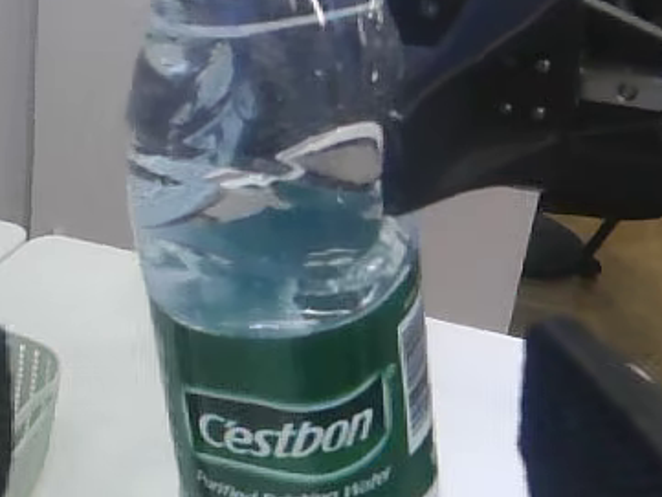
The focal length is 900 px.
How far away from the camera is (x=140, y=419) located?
2.229ft

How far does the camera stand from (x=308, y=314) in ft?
0.506

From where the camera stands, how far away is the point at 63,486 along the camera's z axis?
609 mm

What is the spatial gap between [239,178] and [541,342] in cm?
5.6

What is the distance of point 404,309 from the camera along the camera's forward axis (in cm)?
16.4

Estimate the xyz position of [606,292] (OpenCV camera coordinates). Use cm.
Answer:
(71.4, 10.9, 247.4)

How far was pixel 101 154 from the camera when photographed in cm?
199.9

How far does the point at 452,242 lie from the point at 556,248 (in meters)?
0.718

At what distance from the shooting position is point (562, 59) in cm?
19.7

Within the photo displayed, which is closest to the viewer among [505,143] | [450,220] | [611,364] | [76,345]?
[611,364]

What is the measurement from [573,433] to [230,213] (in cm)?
6.6

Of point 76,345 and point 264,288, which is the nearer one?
point 264,288

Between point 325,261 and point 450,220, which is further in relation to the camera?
point 450,220

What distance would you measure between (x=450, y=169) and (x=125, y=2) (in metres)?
1.768

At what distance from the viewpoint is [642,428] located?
0.310 feet

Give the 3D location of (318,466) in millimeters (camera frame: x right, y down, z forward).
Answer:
(-3, 39, 168)

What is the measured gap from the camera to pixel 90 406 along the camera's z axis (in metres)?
0.684

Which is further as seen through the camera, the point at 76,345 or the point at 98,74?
the point at 98,74

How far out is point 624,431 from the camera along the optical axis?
0.096 metres

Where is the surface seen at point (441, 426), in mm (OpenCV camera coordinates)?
(83, 134, 723)

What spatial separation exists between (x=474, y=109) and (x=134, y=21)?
1.767 m

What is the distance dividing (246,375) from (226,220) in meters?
0.027

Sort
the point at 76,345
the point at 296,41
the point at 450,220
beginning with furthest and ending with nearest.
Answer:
1. the point at 450,220
2. the point at 76,345
3. the point at 296,41
